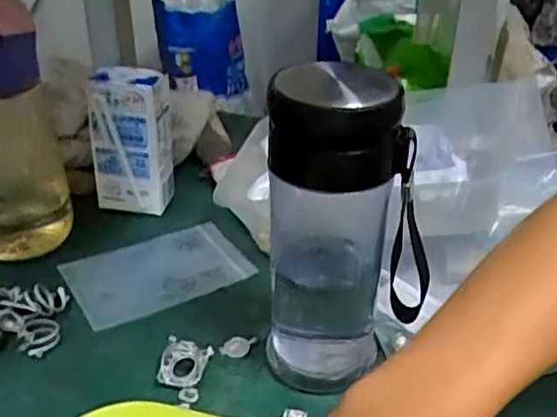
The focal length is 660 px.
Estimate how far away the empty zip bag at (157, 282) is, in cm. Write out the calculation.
Edge pixels: (74, 299), (239, 251)
True size ≈ 12.5 cm
Size in pixels = √((239 - 74)² + (299 - 251)²) = 172 px
Depth = focal length × true size / size in pixels = 660 × 12.5 / 172 = 48.0 cm
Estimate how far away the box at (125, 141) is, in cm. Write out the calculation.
Edge pixels: (126, 66), (135, 213)
True size ≈ 11.7 cm
Size in pixels = √((135 - 126)² + (213 - 66)²) = 147 px
Depth = focal length × true size / size in pixels = 660 × 11.7 / 147 = 52.5 cm
